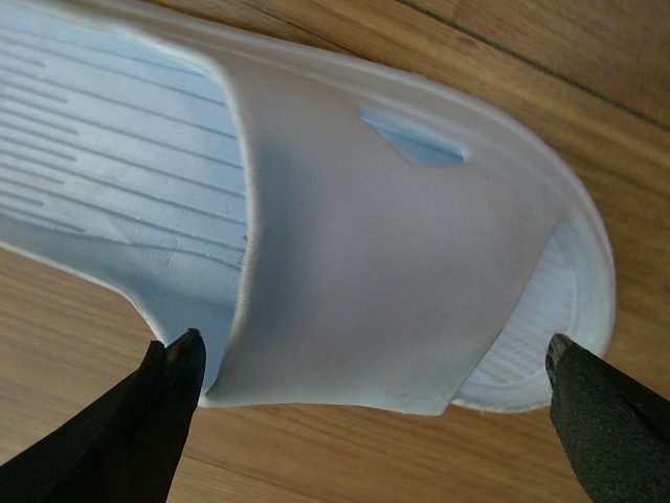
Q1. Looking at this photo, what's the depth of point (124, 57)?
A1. That's 12.5 centimeters.

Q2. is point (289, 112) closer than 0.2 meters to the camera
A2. yes

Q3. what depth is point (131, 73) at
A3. Estimated at 12.7 centimeters.

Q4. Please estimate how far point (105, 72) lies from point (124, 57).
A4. Around 0.9 centimeters, point to point.

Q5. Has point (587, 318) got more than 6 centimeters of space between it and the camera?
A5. yes

